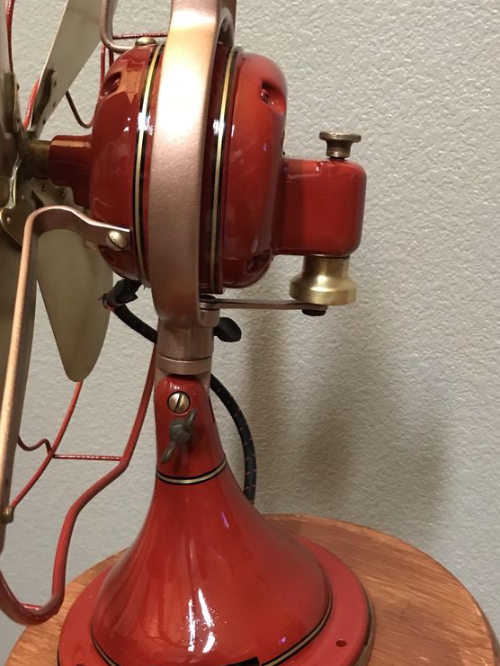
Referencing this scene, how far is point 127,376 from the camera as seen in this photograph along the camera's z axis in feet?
3.18

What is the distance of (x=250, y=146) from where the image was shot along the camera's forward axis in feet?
1.41

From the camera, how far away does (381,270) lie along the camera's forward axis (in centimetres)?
79

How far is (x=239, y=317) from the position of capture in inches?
34.0

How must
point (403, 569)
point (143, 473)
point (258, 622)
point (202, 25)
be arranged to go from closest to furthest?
point (202, 25)
point (258, 622)
point (403, 569)
point (143, 473)

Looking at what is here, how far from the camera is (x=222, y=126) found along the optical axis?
0.43 m

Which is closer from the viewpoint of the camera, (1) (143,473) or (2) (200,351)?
(2) (200,351)

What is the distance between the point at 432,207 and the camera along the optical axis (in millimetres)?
759

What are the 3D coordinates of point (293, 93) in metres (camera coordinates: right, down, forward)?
(0.05, -0.25, 0.77)

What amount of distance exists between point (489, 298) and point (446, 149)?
160 millimetres

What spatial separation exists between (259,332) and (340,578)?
0.32 meters

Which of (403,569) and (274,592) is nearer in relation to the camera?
(274,592)

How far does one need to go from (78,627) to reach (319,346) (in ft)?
1.32

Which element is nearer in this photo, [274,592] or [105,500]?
[274,592]

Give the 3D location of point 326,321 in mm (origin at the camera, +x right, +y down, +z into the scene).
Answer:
(87, -13, 835)

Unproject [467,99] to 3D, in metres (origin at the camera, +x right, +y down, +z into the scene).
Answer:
(0.21, -0.23, 0.72)

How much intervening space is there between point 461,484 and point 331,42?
51 cm

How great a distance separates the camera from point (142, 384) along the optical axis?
0.96 metres

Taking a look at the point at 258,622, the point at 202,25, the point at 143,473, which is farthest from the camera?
the point at 143,473

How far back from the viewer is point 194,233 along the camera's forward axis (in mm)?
423

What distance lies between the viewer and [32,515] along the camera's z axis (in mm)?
1151

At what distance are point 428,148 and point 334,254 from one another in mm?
301

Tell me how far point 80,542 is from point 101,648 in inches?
23.8
